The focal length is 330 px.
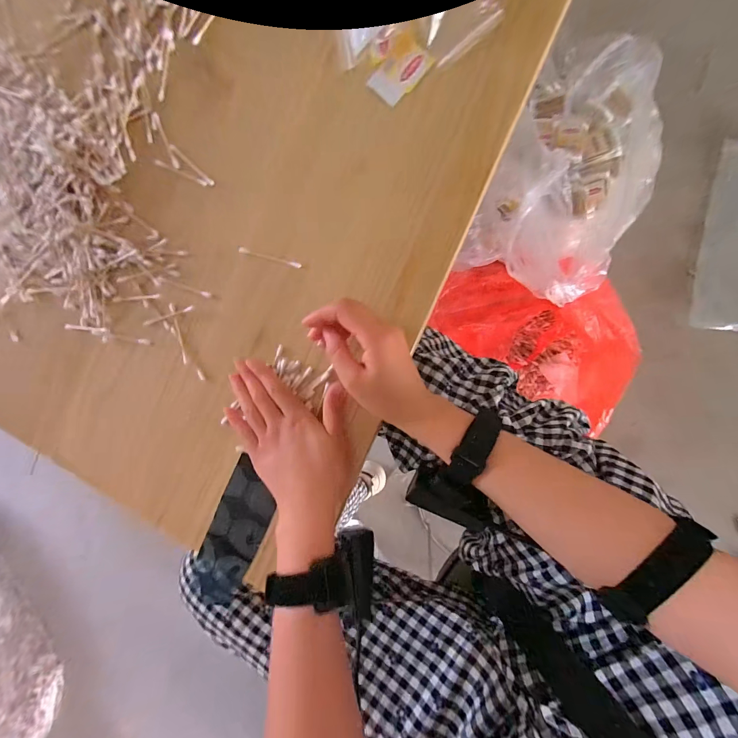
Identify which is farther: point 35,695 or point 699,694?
point 35,695

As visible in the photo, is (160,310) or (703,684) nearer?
(703,684)

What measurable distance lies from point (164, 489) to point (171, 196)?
13.20 inches

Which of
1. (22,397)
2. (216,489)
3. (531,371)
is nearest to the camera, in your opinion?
(216,489)

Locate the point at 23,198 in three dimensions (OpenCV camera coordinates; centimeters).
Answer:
(-40.9, -20.2, 39.5)

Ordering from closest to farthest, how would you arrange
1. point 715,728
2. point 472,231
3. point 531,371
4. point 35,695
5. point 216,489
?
point 715,728, point 216,489, point 472,231, point 531,371, point 35,695

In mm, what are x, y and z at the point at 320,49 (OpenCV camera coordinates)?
(-50, -326, 340)

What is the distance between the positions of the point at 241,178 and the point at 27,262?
29.5cm

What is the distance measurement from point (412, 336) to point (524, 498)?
173mm

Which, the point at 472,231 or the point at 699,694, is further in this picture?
the point at 472,231

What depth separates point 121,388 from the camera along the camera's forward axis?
15.51 inches

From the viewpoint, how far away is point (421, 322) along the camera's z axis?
328 millimetres

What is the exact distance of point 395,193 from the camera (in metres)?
0.332

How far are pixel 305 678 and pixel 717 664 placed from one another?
25.4 cm

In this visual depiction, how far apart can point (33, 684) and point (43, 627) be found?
0.146 metres

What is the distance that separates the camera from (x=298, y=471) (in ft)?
0.999

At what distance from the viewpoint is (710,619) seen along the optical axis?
0.187 meters

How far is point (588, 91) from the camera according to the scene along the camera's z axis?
2.166 feet

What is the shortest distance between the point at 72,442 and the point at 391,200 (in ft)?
1.550

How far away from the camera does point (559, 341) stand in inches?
25.97

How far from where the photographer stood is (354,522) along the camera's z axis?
2.930 feet

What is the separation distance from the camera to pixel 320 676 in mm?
244

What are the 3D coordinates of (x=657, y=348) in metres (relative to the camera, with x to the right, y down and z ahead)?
(0.760, -0.054, 0.878)
